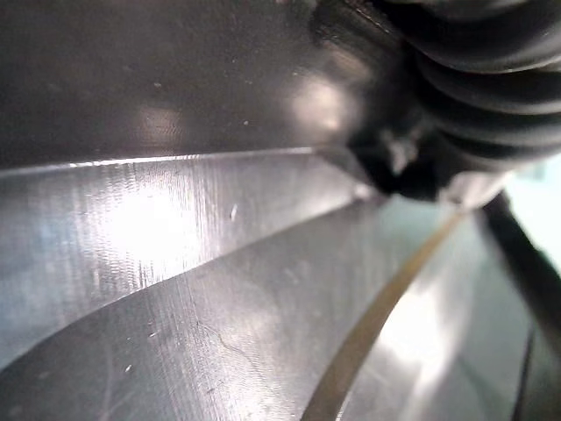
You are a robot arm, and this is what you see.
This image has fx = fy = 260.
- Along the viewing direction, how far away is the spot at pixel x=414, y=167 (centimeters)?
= 17
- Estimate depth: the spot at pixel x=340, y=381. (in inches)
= 3
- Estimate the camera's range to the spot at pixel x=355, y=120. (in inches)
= 5
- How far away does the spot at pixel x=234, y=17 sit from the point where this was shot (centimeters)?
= 6
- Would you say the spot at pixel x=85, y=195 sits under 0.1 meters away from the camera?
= yes
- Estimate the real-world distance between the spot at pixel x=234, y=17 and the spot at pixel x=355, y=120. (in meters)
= 0.08
